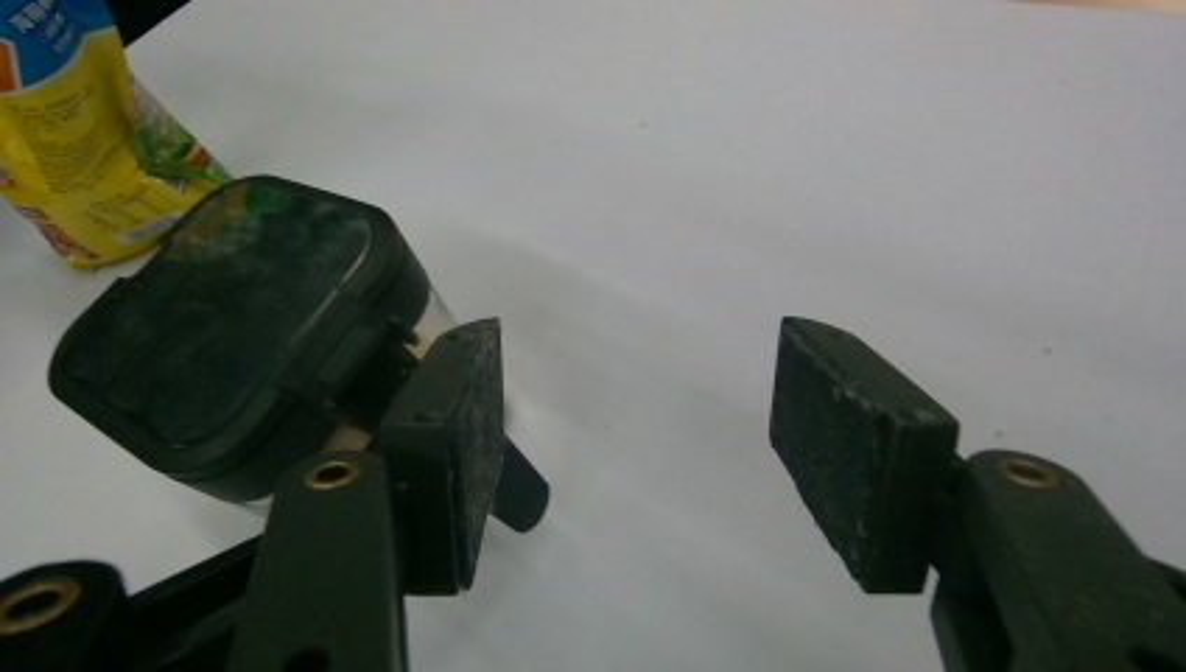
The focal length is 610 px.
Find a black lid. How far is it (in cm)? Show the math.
Pixel: (219, 343)
Edges: (141, 457), (340, 197)
Size in the image = √((340 - 141)² + (457 - 197)²) = 327 px
Physical size ≈ 7.0 cm
Depth = focal length · physical size / size in the image = 610 · 7.0 / 327 = 13.1 cm
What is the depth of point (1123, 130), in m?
0.21
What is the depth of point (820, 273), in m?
0.21
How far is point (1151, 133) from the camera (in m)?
0.21
